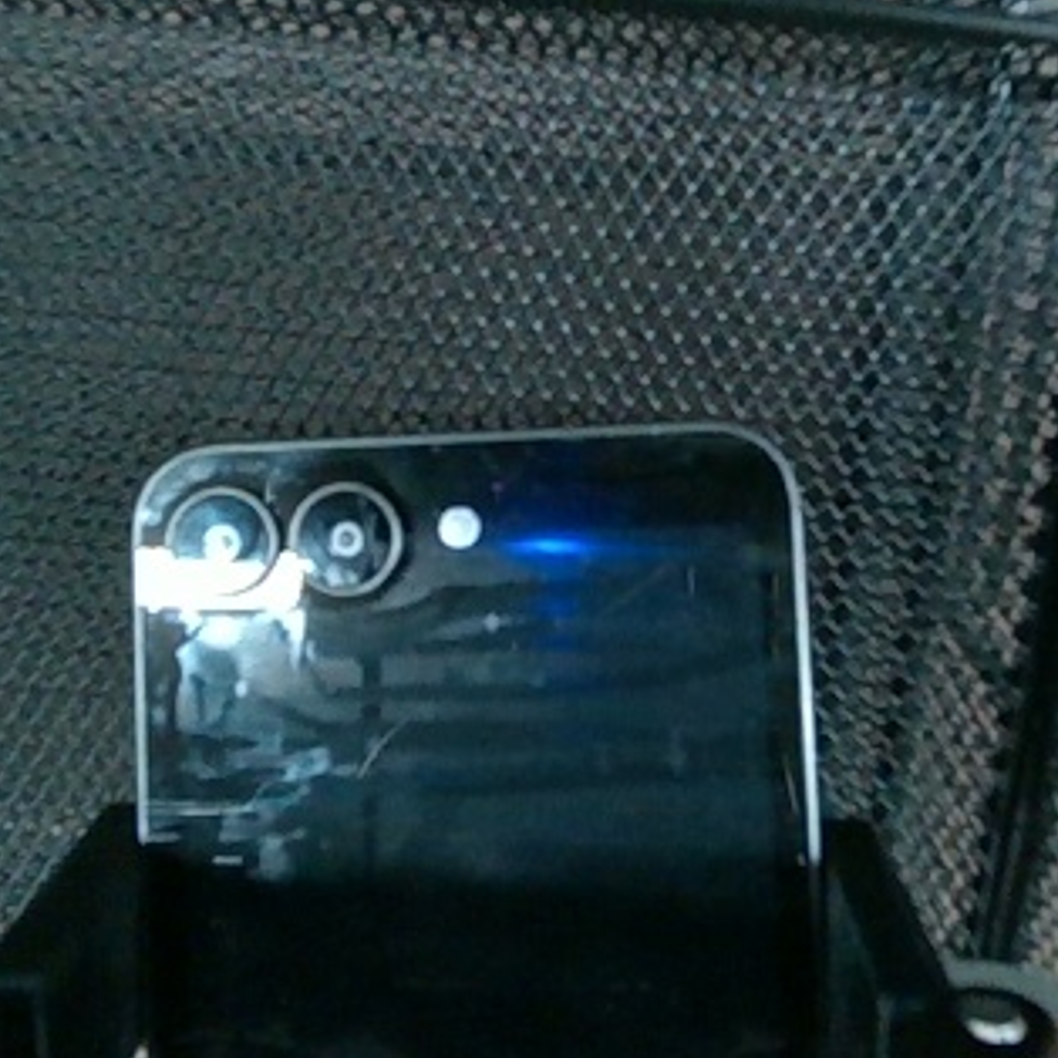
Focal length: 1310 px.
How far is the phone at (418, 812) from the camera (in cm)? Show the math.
Real size ≈ 7.5 cm
Endpoints: (139, 818), (816, 804)
Apparent size = √((816 - 139)² + (818 - 804)²) = 677 px
Depth = focal length · real size / apparent size = 1310 · 7.5 / 677 = 14.5 cm
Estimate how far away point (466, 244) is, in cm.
27.9
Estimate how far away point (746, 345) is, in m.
0.283
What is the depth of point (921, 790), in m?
0.197
